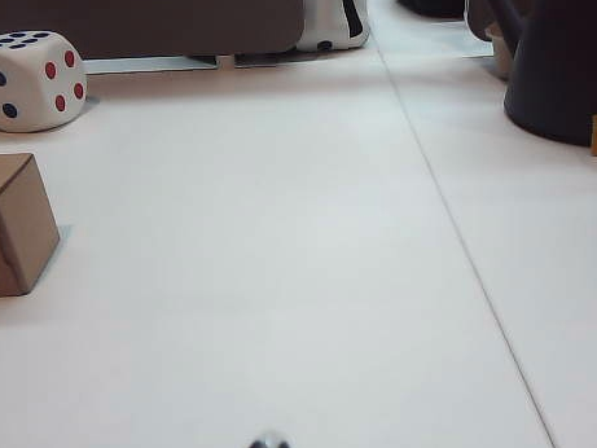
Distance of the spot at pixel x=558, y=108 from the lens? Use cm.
approx. 51.0 centimetres
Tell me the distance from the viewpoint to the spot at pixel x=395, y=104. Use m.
approx. 0.620 metres
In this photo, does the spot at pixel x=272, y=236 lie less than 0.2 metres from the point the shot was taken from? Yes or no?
no
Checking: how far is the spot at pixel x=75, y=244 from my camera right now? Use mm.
approx. 419 millimetres
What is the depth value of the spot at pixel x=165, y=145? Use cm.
approx. 55.6 centimetres
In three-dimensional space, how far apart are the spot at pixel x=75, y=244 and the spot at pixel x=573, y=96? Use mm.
approx. 418 millimetres
